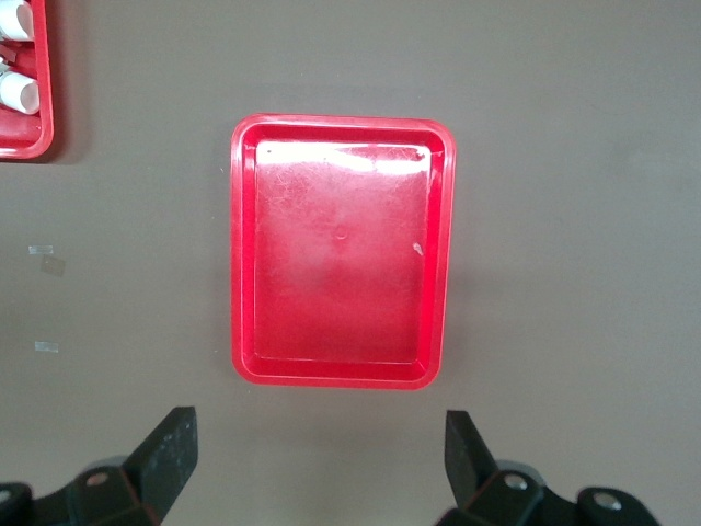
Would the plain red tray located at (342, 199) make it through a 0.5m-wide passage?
yes
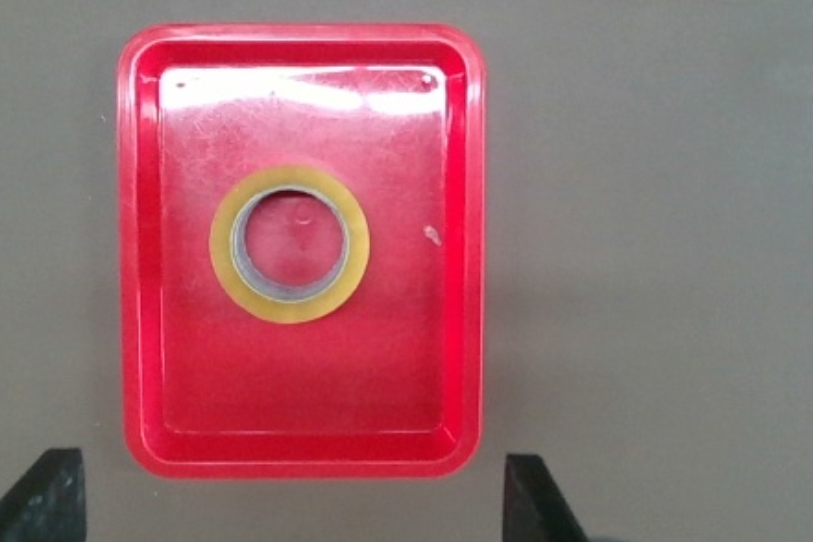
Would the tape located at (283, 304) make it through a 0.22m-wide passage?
yes
